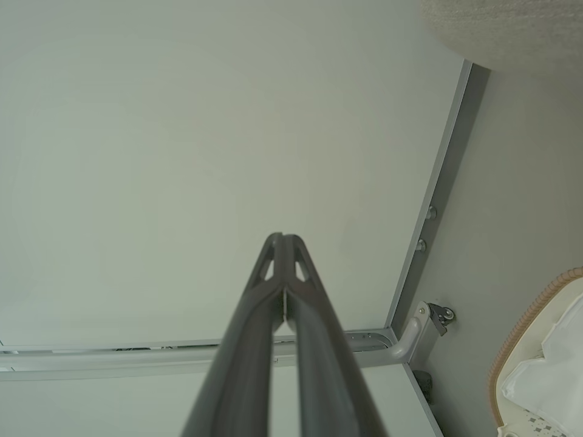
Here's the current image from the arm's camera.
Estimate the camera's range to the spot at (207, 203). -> 66.9 cm or so.
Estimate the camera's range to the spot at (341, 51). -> 55.2 cm or so.
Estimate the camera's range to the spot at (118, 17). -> 47.9 cm or so.
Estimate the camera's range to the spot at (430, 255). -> 84.6 cm or so.
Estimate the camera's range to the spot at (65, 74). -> 50.0 cm or so.
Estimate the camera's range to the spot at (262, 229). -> 72.2 cm or so.
